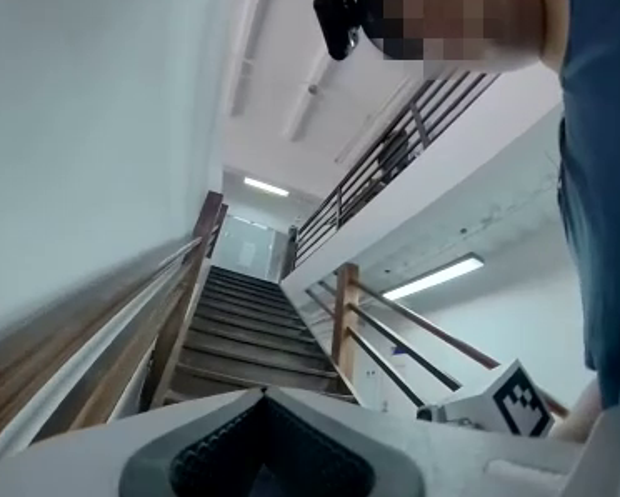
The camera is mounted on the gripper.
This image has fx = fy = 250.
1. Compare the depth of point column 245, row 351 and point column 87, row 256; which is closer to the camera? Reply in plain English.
Of point column 245, row 351 and point column 87, row 256, the camera is closer to point column 87, row 256.
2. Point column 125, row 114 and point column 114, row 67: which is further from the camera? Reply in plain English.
Measured from the camera, the farther of point column 125, row 114 and point column 114, row 67 is point column 125, row 114.
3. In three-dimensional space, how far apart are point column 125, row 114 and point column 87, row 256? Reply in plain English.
Straight-line distance, point column 125, row 114 to point column 87, row 256: 283 millimetres.
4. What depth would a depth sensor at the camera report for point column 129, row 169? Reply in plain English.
Measured from the camera, point column 129, row 169 is 462 millimetres away.
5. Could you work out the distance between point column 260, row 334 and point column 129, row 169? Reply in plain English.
Measured point to point, point column 260, row 334 and point column 129, row 169 are 1786 millimetres apart.
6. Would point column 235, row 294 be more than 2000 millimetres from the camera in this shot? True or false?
True.
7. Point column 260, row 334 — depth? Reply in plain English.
Looking through the camera, point column 260, row 334 is about 2000 millimetres away.
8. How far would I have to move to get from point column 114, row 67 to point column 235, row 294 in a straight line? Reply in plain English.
The distance separating point column 114, row 67 and point column 235, row 294 is roughly 2593 millimetres.
